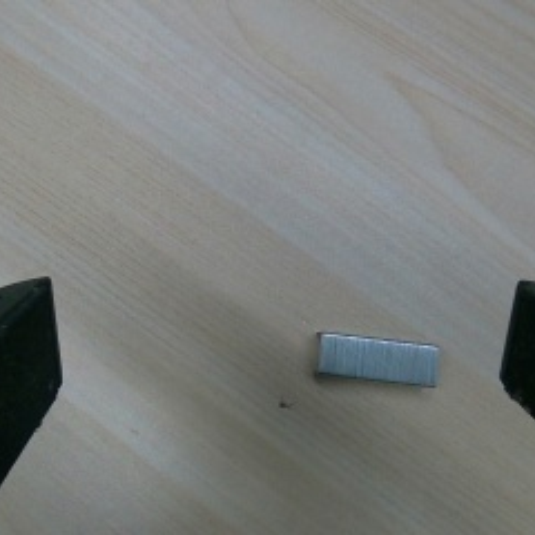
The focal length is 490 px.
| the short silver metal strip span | 36 millimetres |
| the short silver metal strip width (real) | 12 millimetres |
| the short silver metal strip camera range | 143 millimetres |
